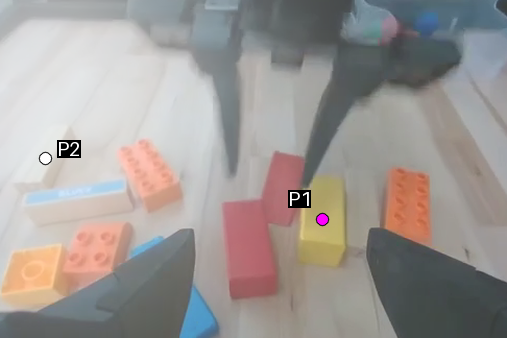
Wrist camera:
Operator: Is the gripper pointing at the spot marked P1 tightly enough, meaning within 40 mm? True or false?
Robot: False
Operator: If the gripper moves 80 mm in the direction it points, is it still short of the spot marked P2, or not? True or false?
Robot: True
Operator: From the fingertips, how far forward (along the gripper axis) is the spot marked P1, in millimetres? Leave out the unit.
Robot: 113
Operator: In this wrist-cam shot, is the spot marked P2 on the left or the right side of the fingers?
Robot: left
